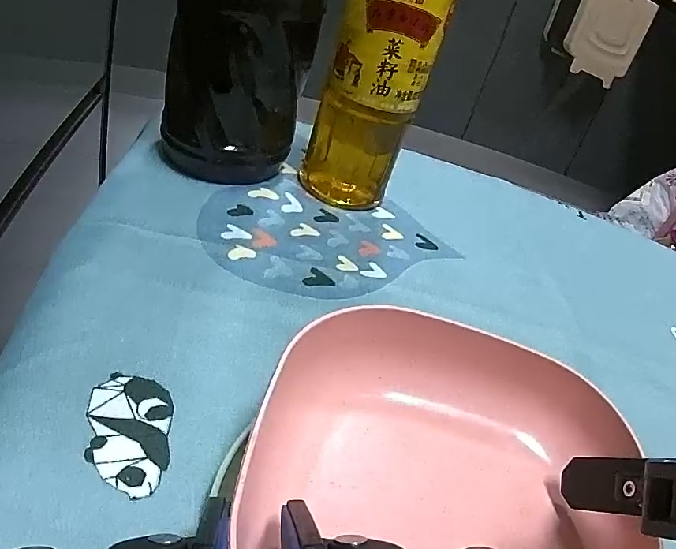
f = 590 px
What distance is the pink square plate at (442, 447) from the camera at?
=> 0.205 m
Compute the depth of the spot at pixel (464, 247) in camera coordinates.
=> 0.366 m
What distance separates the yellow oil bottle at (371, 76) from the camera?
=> 0.306 m
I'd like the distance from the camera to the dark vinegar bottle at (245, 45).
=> 0.294 m
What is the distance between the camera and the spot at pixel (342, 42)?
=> 0.307 m
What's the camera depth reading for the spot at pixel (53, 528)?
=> 0.164 m
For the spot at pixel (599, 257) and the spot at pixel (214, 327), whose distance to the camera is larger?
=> the spot at pixel (599, 257)
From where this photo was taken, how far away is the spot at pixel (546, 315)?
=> 0.339 m
